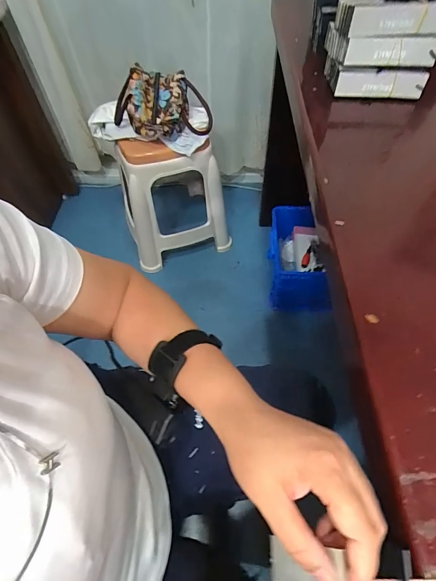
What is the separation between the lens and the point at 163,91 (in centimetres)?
88.6

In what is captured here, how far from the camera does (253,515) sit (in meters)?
0.485

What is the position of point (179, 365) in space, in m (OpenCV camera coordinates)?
(-0.034, 0.066, 0.288)

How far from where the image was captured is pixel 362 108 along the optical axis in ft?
1.718

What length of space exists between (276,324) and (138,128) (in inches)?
33.06

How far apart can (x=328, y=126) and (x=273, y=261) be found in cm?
56.3

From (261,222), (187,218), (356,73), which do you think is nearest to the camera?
(356,73)

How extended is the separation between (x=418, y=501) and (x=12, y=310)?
296 mm

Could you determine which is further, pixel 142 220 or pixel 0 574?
pixel 142 220

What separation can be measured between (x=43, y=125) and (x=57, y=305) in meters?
1.329

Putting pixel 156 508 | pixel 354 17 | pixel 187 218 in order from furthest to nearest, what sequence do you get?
pixel 187 218 > pixel 354 17 > pixel 156 508

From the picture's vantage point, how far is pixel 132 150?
0.966 meters

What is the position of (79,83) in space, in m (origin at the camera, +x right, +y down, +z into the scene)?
(-0.479, -0.716, 1.130)

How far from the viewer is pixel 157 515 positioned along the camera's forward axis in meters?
0.336

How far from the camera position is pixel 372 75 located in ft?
1.592

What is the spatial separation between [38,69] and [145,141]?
536mm

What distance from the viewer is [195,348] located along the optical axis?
29.5cm

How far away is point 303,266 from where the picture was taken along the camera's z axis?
1.063 meters

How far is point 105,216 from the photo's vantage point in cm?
150.6

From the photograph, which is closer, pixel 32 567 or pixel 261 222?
pixel 32 567

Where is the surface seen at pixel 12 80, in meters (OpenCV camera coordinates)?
(-0.682, -0.695, 1.084)

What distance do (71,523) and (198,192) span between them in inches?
52.70

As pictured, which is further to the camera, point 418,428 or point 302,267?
point 302,267
